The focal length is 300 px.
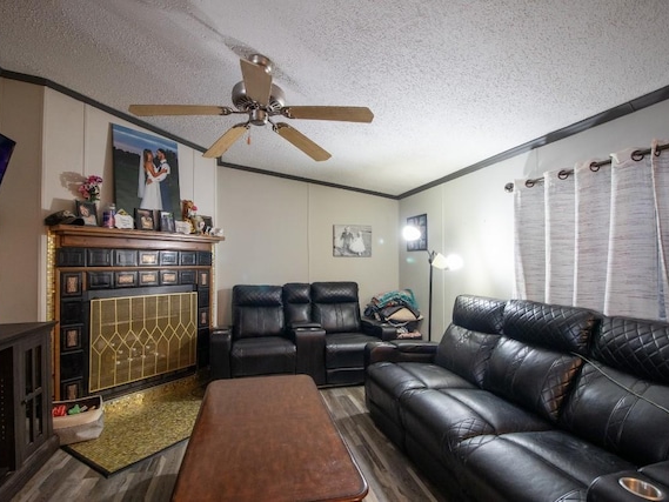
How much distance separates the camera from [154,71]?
78.8 inches

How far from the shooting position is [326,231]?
4326 mm

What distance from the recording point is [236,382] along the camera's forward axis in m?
2.02

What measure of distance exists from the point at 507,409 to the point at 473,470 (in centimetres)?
61

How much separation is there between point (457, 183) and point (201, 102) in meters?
2.74

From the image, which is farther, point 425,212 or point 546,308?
point 425,212

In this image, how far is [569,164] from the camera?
2.36 metres

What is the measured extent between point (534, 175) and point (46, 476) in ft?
13.5

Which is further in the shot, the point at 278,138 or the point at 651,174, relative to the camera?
the point at 278,138

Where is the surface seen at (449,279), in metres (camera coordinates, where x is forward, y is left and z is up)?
(3.54, -1.34, -0.33)

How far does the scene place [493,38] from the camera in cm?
153

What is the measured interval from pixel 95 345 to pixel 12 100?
75.6 inches

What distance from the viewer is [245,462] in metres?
1.20

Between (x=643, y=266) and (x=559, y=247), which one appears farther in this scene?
(x=559, y=247)

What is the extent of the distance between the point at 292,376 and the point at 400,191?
320 centimetres

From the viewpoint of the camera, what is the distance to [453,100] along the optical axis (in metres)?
2.10

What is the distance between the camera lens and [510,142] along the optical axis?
2692 millimetres

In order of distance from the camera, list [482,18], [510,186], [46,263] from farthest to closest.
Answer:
[510,186] → [46,263] → [482,18]

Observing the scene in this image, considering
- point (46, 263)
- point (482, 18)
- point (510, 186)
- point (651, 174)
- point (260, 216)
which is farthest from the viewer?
point (260, 216)

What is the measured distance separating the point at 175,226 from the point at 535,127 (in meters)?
3.29

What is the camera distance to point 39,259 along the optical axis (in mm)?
2141

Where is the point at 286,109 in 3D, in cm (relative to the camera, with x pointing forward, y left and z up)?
(167, 27, 79)

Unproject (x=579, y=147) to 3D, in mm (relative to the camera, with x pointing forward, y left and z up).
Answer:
(2296, -1824, 773)
